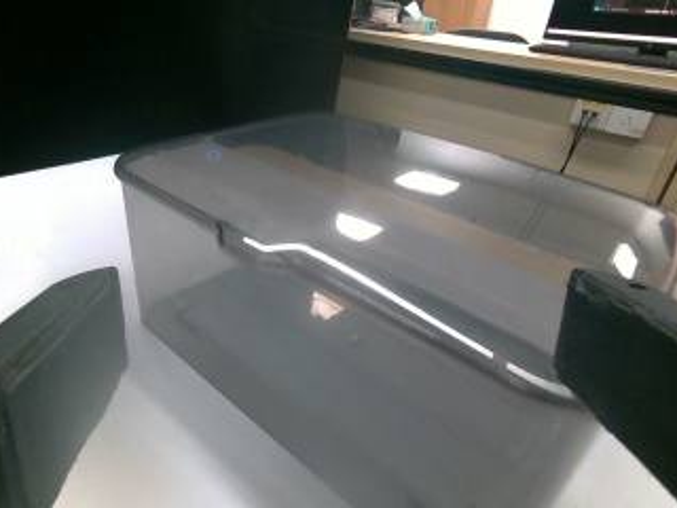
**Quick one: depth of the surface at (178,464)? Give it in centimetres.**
19.2

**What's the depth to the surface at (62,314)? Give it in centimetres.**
6.8

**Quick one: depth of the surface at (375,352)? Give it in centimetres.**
14.9

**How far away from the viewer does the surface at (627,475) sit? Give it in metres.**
0.220

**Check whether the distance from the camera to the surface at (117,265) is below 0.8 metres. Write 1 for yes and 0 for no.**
1

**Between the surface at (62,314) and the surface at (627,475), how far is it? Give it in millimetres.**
248

